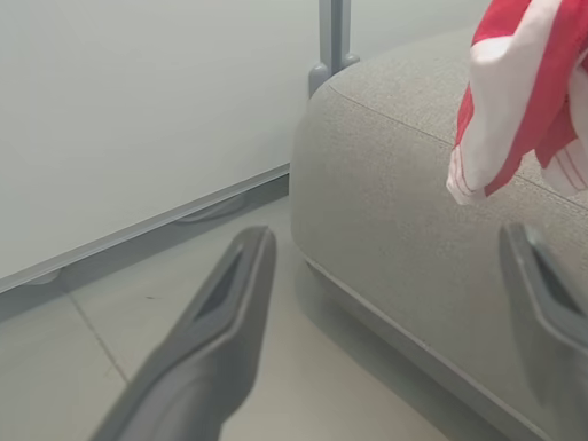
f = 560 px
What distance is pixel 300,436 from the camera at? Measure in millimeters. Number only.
637
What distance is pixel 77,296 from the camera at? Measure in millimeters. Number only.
849
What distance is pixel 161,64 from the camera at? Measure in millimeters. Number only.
761
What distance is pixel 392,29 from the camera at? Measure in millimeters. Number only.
1006
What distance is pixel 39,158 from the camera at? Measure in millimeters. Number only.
725
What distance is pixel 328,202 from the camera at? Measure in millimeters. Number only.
622
